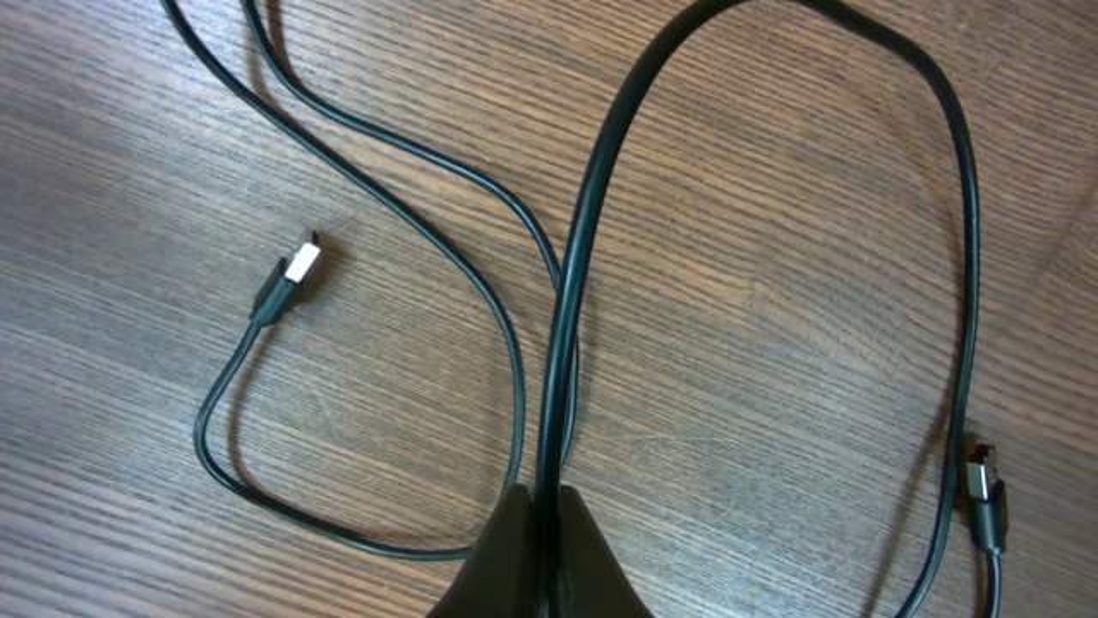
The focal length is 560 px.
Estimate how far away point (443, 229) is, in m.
0.167
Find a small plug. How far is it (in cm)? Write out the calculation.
Pixel: (277, 294)
Edges: (258, 324), (315, 234)
Size in the image = √((315 - 258)² + (324 - 234)²) = 107 px
Physical size ≈ 3.1 cm
Distance from the camera = focal length · physical size / size in the image = 560 · 3.1 / 107 = 16.2 cm
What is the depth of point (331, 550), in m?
0.191
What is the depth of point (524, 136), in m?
0.161
